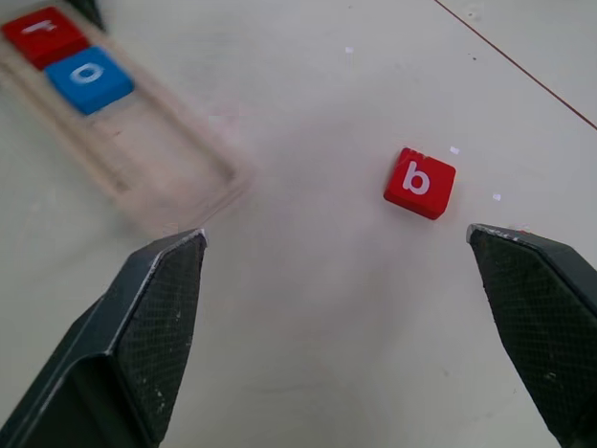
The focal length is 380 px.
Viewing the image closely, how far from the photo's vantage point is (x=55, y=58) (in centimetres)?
20.6

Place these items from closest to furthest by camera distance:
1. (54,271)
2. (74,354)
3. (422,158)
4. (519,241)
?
(74,354), (519,241), (54,271), (422,158)

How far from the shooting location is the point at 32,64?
20.0cm

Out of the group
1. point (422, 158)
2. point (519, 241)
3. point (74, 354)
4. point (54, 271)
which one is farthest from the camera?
point (422, 158)

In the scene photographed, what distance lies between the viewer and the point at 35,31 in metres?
0.207

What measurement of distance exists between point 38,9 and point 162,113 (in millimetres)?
104

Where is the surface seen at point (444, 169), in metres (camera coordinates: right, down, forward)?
(0.076, -0.028, 0.197)

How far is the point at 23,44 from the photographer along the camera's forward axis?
0.662 feet

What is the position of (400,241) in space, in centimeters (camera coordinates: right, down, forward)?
(4.9, 0.8, 18.1)

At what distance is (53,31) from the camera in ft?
0.687

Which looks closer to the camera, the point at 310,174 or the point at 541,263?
the point at 541,263

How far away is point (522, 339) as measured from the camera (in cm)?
7.8

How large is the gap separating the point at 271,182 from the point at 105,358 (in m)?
0.142

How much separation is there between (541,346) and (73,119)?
8.40 inches

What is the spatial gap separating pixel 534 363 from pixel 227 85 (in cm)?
19.9

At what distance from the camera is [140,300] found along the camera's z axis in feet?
0.208

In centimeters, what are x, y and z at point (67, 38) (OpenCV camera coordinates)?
(-13.0, -10.4, 20.8)

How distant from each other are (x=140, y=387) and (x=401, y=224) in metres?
0.149

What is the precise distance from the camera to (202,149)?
7.70 inches

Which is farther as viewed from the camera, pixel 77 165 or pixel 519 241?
pixel 77 165

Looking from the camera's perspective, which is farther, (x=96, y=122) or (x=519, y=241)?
(x=96, y=122)

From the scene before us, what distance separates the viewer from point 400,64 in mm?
243

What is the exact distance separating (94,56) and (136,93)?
0.032 m
